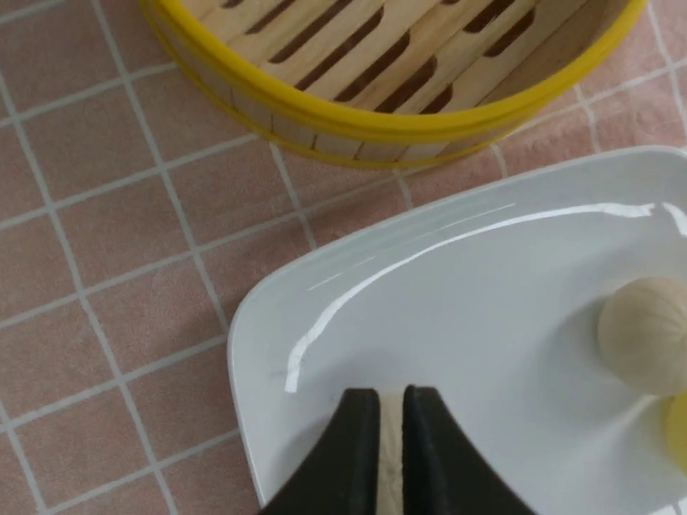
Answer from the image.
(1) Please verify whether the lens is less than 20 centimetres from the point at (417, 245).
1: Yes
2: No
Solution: 2
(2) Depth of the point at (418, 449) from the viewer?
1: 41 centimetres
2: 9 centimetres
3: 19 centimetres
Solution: 2
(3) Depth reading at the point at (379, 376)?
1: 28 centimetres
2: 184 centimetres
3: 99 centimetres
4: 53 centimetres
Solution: 1
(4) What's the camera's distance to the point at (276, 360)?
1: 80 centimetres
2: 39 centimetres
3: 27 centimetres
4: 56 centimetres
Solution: 3
